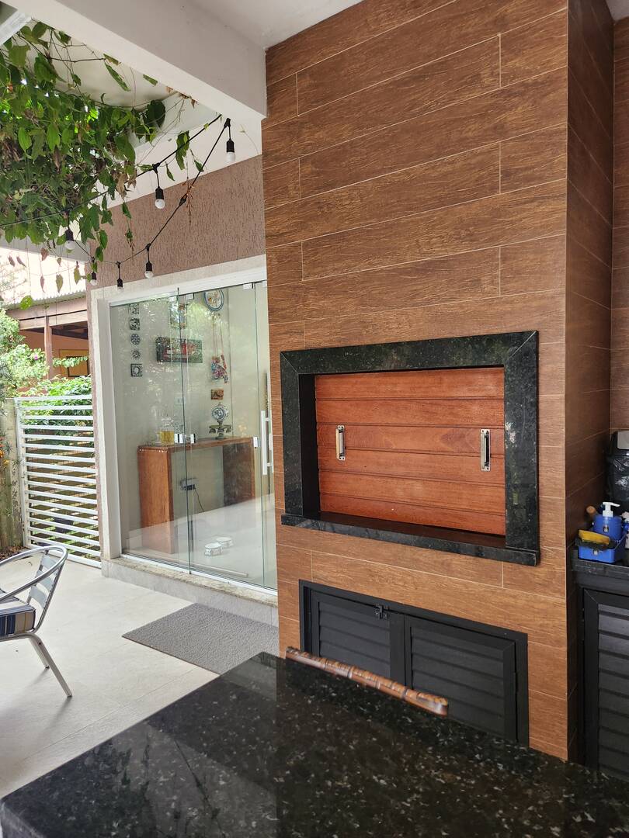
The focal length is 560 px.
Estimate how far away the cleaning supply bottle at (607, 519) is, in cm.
194.7
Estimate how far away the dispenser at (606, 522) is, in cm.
194.7
